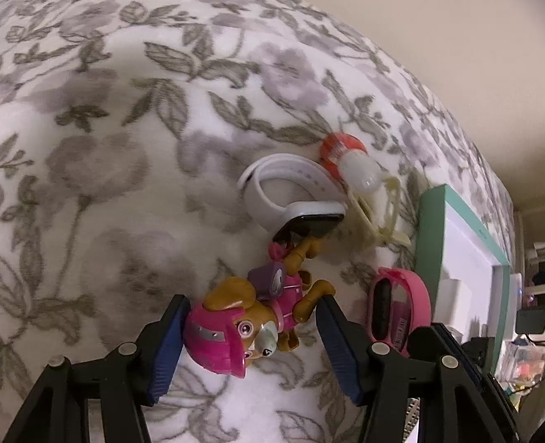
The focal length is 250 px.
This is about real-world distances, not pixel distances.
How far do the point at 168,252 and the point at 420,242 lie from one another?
0.632ft

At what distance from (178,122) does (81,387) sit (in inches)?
5.74

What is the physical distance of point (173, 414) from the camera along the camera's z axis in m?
0.10

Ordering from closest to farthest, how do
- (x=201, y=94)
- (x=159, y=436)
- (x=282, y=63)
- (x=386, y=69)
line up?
(x=159, y=436)
(x=201, y=94)
(x=282, y=63)
(x=386, y=69)

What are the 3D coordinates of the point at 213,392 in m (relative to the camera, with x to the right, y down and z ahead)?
(-0.030, 0.093, 0.113)

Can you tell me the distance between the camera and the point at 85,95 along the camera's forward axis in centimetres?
11.9

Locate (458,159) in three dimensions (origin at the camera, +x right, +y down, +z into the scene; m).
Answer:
(0.258, -0.089, 0.275)

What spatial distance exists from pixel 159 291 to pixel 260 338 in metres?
0.06

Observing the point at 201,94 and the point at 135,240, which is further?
the point at 201,94

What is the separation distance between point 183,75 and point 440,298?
26.9 centimetres

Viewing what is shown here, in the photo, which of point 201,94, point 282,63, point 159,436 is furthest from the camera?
point 282,63

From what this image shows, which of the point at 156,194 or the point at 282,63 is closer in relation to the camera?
the point at 156,194

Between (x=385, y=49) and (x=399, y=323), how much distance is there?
34.8cm

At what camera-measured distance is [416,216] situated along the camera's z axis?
20.4 centimetres

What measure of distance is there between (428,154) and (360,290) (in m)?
0.18

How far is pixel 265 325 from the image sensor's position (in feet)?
0.33

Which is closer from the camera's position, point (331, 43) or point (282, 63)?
point (282, 63)

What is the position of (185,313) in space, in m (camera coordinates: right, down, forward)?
(-0.038, 0.041, 0.102)

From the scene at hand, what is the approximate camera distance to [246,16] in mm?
191

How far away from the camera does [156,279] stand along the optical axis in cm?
11.7

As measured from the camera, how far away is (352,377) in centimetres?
6.9

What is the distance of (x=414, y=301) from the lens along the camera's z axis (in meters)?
0.12

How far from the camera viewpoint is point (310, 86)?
0.19 meters
